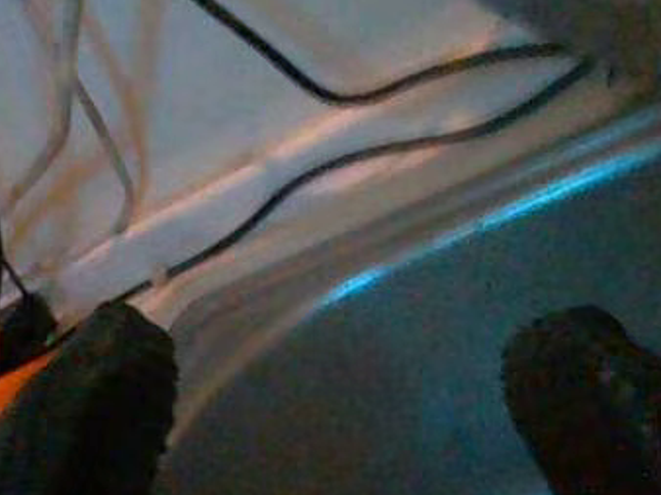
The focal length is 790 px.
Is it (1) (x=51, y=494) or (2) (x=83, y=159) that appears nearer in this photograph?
(1) (x=51, y=494)

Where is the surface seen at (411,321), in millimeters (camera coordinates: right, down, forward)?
(36, 34, 353)

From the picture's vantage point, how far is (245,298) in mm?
392

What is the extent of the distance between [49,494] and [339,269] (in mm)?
301

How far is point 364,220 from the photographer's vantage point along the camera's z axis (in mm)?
389

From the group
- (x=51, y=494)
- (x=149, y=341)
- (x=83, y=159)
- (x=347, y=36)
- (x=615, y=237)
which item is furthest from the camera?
(x=83, y=159)

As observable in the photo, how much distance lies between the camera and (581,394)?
0.276 ft

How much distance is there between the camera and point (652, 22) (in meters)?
0.289

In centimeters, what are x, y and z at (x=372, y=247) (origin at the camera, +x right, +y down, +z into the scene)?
(1.9, 0.0, 36.1)

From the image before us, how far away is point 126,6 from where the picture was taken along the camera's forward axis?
0.404 metres

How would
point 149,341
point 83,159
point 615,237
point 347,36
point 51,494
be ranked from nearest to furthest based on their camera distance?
point 51,494
point 149,341
point 615,237
point 347,36
point 83,159

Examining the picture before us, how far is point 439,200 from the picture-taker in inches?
14.07

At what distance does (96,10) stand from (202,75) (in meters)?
0.063

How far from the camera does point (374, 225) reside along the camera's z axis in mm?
372

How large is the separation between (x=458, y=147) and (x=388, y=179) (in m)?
0.041

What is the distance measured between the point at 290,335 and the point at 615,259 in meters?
0.143

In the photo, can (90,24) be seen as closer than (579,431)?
No

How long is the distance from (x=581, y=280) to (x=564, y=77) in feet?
0.337

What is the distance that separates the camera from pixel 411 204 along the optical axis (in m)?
0.370

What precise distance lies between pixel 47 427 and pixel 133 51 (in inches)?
14.77

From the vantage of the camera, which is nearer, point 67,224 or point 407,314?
point 407,314

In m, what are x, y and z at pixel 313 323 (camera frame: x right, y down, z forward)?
(-0.008, 0.035, 0.356)

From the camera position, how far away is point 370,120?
415 mm
